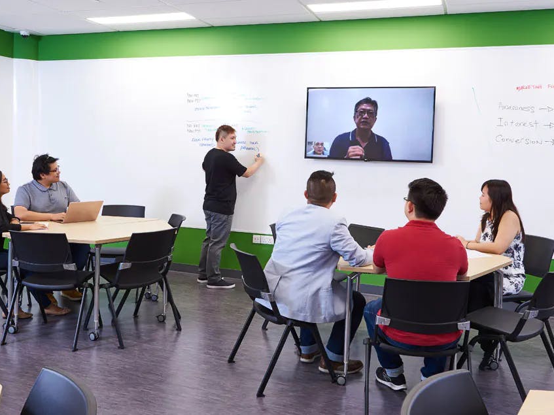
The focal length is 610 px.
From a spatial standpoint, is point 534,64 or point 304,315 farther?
point 534,64

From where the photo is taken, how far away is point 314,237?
3.40 meters

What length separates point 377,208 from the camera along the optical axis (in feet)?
19.5

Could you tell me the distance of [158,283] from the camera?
512 cm

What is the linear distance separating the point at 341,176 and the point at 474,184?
124cm

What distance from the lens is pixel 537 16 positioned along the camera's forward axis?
17.5 feet

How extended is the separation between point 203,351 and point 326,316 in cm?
110

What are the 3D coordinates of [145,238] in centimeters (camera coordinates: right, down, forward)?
(-88, 21, 410)

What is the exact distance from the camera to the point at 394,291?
2.93m

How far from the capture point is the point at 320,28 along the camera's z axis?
599 centimetres

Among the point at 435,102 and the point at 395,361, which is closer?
the point at 395,361

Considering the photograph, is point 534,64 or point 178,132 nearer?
point 534,64

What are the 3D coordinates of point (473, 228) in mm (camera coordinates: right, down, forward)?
(1785, 191, 5641)

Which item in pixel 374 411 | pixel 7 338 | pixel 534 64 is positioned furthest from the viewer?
pixel 534 64

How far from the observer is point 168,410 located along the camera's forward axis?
320cm

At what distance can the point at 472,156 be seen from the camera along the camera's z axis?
5.59m

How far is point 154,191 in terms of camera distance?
6.77 meters

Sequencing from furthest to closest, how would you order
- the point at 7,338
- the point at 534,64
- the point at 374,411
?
the point at 534,64, the point at 7,338, the point at 374,411

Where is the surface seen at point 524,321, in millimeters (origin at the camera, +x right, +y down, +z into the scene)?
(1301, 603, 3271)

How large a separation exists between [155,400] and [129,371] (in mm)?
473

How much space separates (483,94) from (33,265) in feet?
13.1

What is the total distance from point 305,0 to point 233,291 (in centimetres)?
276

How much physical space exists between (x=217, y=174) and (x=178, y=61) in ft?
4.76
